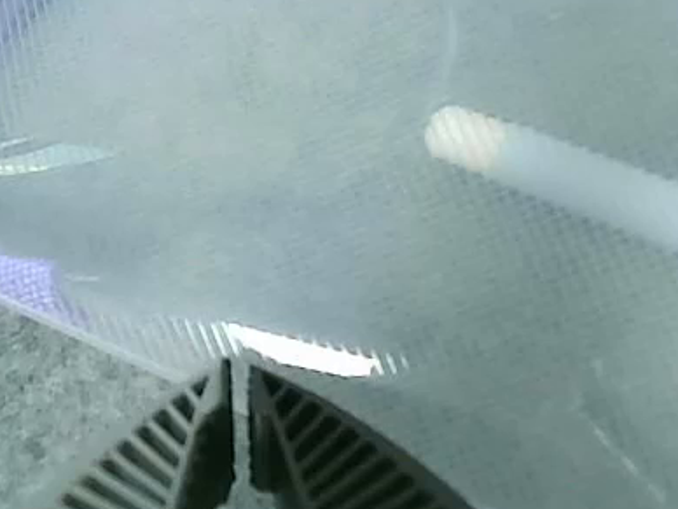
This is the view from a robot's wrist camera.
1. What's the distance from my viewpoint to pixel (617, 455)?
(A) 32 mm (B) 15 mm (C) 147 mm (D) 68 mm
C
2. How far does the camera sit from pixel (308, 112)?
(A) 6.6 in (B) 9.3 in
A
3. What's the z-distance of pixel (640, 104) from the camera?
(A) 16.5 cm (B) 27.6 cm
A
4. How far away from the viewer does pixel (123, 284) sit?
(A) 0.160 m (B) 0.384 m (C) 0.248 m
A
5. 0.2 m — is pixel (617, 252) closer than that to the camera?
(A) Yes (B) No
A
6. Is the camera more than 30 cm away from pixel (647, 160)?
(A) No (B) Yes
A
